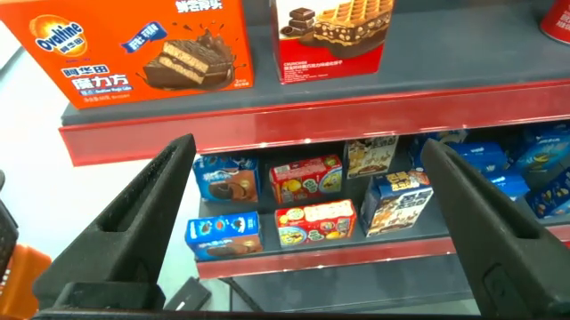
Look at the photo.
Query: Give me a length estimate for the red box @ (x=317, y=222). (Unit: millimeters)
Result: 147 mm.
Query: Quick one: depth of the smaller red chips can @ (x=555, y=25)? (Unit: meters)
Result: 0.301 m.
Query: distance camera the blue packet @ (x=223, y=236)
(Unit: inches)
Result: 20.7 in.
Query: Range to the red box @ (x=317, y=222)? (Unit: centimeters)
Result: 54.4 cm.
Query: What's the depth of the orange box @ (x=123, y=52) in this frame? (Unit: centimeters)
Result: 24.0 cm.
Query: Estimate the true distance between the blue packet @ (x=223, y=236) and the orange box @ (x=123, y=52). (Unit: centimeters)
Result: 36.6 cm.
